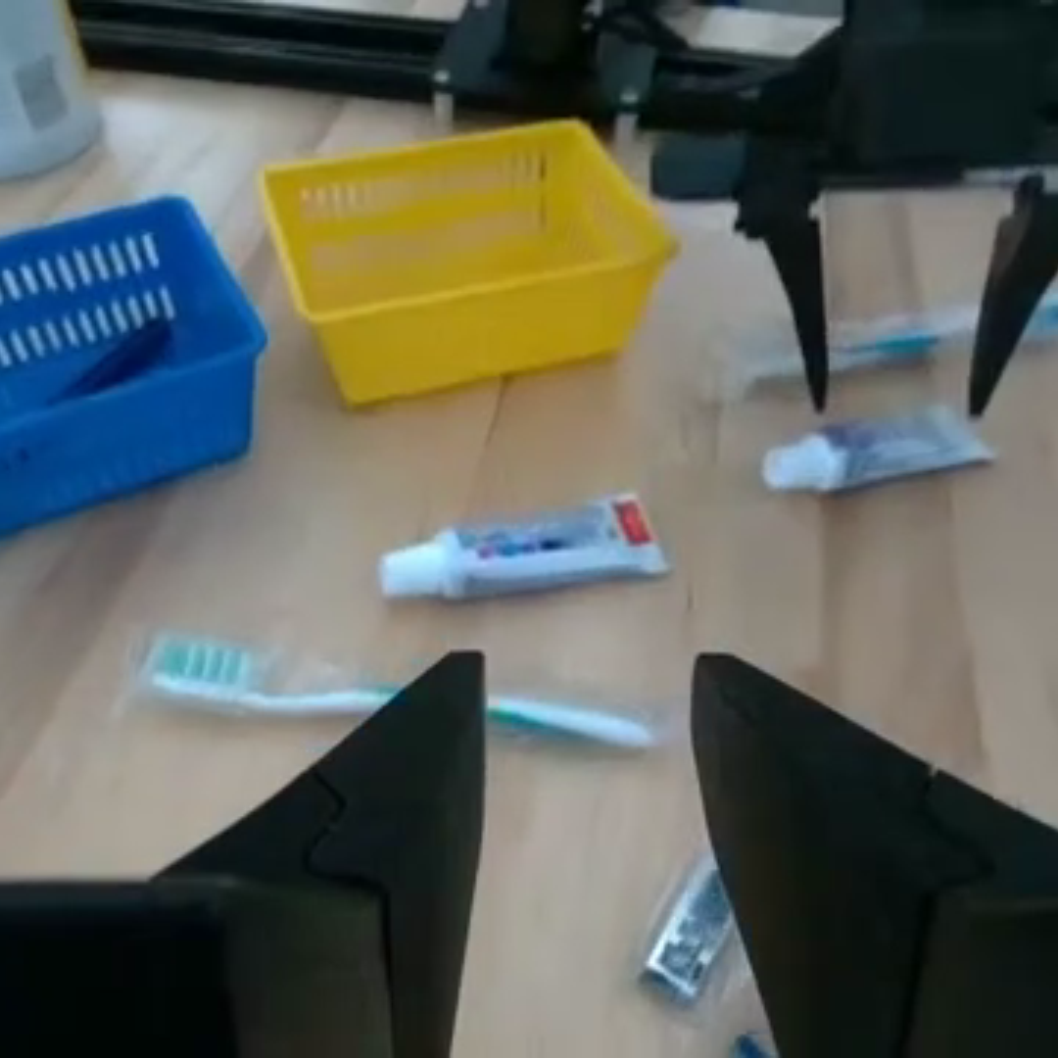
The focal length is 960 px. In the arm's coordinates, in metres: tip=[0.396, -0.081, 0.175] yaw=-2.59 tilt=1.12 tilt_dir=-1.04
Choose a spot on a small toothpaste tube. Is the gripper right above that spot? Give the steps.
Small toothpaste tube: pixel (580, 545)
Where the gripper would land: below the image
Error right in the image: about 0.021 m
Error up in the image: about 0.168 m
Image right, in the arm's axes = (cos(yaw), sin(yaw)) = (cos(-2.59), sin(-2.59)) = (-0.852, -0.524)
Image up, in the arm's axes = (-sin(yaw), cos(yaw)) = (0.524, -0.852)
Move = error right * image right + error up * image up = 0.021 * (-0.852, -0.524) + 0.168 * (0.524, -0.852) = (0.070, -0.154) m
Target = tip + move = (0.396, -0.081) + (0.070, -0.154) = (0.466, -0.235) m
Length of the move = sqrt(0.070^2 + (-0.154)^2) = 0.169 m
Lined up (within 0.02 m)? 0.169 >= 0.02, so no
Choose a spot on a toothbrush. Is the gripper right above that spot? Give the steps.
Toothbrush: pixel (210, 671)
Where the gripper would land: below the image
Error right in the image: about -0.097 m
Error up in the image: about 0.115 m
Image right, in the arm's axes = (cos(yaw), sin(yaw)) = (cos(-2.59), sin(-2.59)) = (-0.852, -0.524)
Image up, in the arm's axes = (-sin(yaw), cos(yaw)) = (0.524, -0.852)
Move = error right * image right + error up * image up = -0.097 * (-0.852, -0.524) + 0.115 * (0.524, -0.852) = (0.143, -0.047) m
Target = tip + move = (0.396, -0.081) + (0.143, -0.047) = (0.539, -0.128) m
Length of the move = sqrt(0.143^2 + (-0.047)^2) = 0.151 m
Lined up (within 0.02 m)? 0.151 >= 0.02, so no
